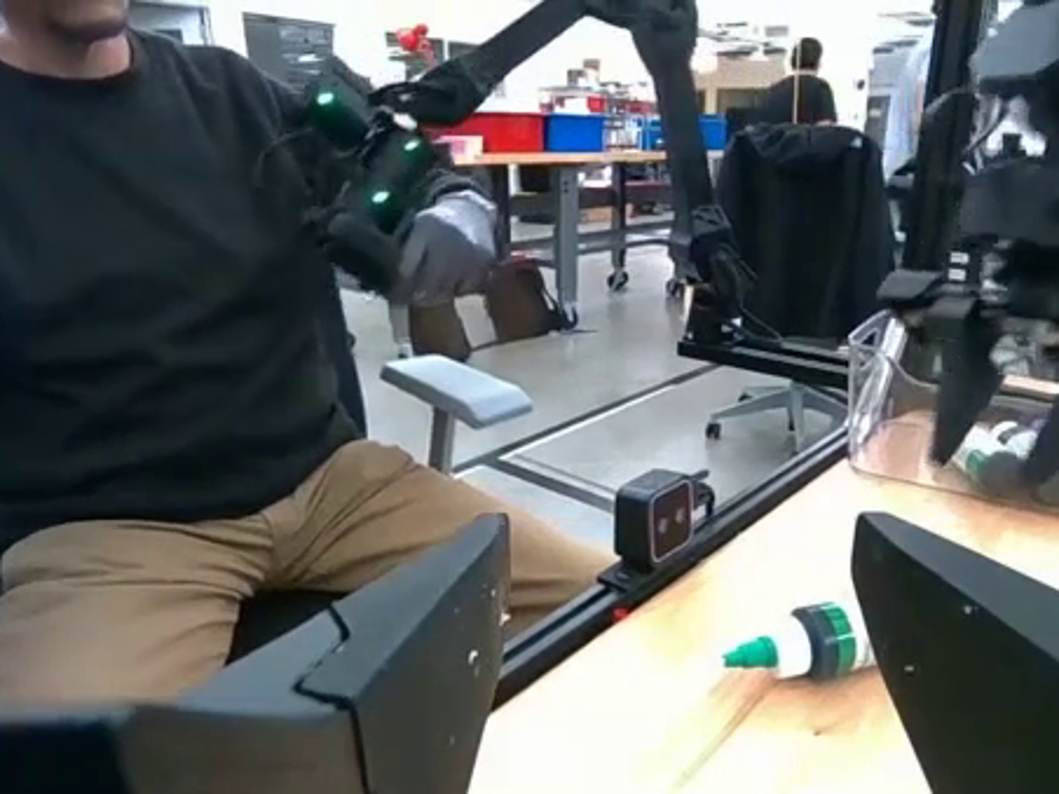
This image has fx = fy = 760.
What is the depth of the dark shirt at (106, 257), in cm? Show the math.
True size: about 36.8 cm
Edges: (80, 83), (145, 519)
Size in pixels = sqrt((145 - 80)^2 + (519 - 83)^2) = 441 px
Depth = focal length * true size / size in pixels = 760 * 36.8 / 441 = 63.4 cm
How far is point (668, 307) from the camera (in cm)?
478.8
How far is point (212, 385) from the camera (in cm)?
69.2
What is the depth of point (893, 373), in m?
0.638
